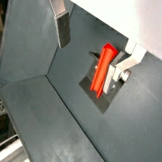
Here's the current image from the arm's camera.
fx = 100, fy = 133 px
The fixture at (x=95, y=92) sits 360 mm from the camera.
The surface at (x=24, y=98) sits 465 mm from the camera.
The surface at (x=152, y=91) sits 288 mm from the camera.
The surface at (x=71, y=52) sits 420 mm from the camera.
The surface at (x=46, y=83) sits 493 mm from the camera.
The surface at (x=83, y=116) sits 416 mm from the camera.
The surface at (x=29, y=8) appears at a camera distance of 376 mm.
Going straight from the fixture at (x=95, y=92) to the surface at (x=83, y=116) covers 107 mm.
